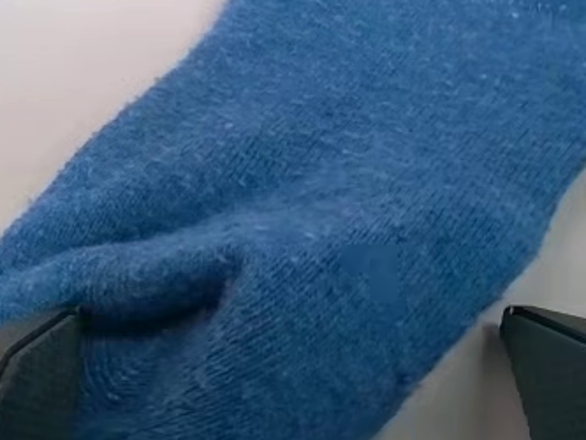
depth of the spot at pixel <85, 374> ... 9.1 cm.
depth of the spot at pixel <285, 50> ... 13.8 cm.
depth of the spot at pixel <479, 426> ... 9.7 cm.
depth of the spot at pixel <113, 166> ... 11.8 cm.
depth of the spot at pixel <78, 435> ... 8.5 cm.
depth of the spot at pixel <300, 398> ... 8.4 cm.
distance camera to the spot at pixel <208, 423> ... 8.1 cm.
